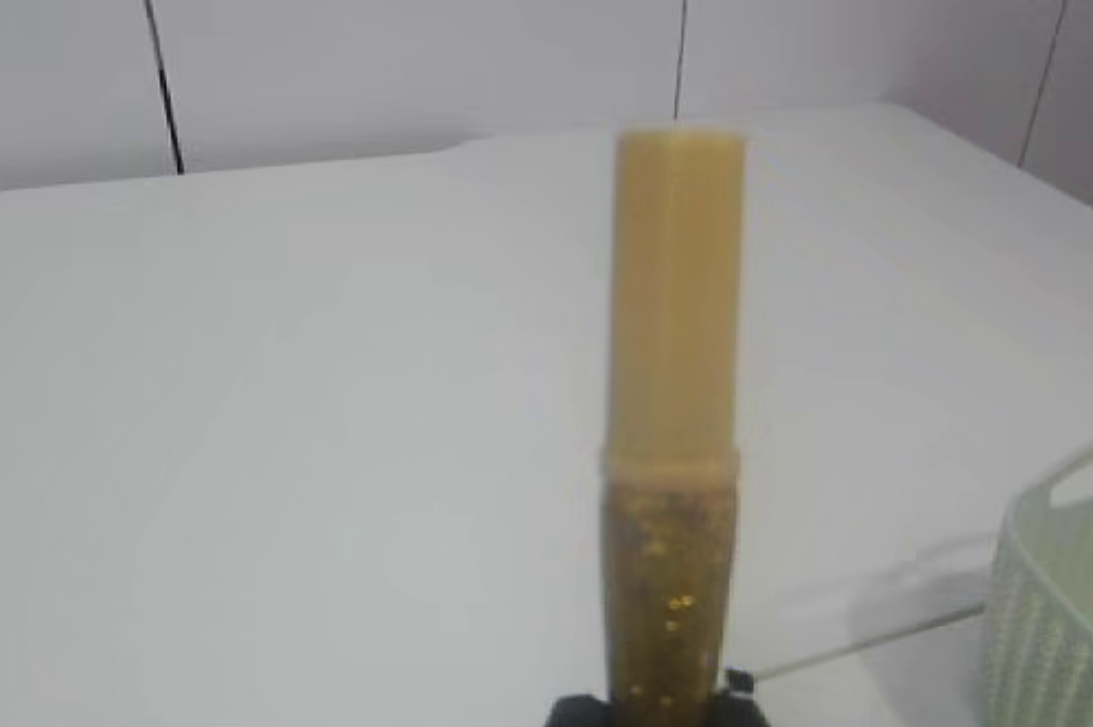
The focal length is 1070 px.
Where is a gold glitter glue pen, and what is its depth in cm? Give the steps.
Position in the image: (671, 458)
Edge pixels: (606, 588), (727, 593)
Size in the image = sqrt((727 - 606)^2 + (593 - 588)^2) = 121 px
True size ≈ 1.2 cm
Distance from the camera = focal length * true size / size in the image = 1070 * 1.2 / 121 = 10.6 cm
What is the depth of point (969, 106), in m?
1.050
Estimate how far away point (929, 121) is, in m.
0.956
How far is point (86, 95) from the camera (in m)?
0.742
